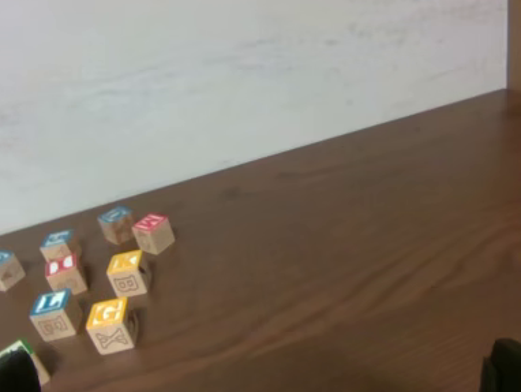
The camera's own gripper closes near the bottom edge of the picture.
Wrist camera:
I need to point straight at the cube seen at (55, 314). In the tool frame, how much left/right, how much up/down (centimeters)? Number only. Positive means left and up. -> [+16.7, -15.0]
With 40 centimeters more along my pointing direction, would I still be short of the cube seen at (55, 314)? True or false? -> false
